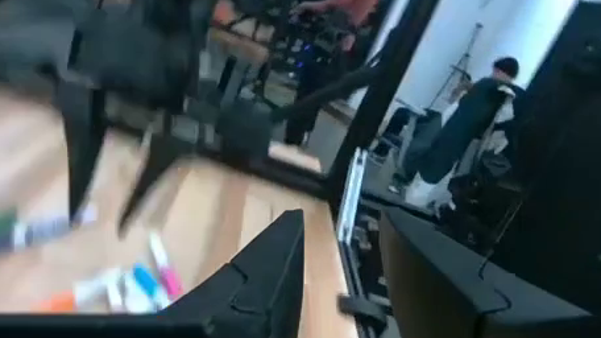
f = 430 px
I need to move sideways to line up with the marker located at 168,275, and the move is 145 mm left.
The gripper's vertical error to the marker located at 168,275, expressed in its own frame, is 192 mm down.
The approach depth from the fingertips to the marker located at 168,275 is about 249 mm.
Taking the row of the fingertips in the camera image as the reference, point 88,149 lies above it.
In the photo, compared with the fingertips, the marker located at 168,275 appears lower.
